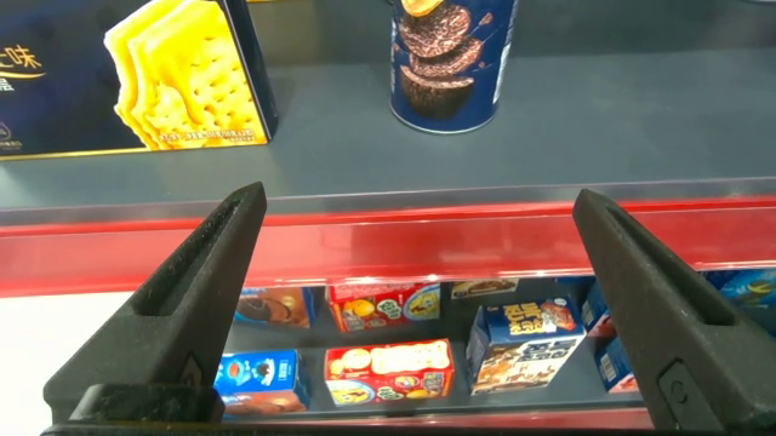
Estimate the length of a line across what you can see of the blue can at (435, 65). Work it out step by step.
True span ≈ 6.1 cm
Opposite edges: (391, 65), (501, 67)
Span in pixels = sqrt((501 - 391)^2 + (67 - 65)^2) = 110 px
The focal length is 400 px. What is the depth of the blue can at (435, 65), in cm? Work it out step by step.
Distance from the camera = focal length * true span / span in pixels = 400 * 6.1 / 110 = 22.2 cm
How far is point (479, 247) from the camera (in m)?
0.217
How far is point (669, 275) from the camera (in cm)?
9.1
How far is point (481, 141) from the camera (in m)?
0.235
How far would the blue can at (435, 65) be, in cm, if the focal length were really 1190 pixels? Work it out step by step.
Distance from the camera = focal length * true span / span in pixels = 1190 * 6.1 / 110 = 66.0 cm
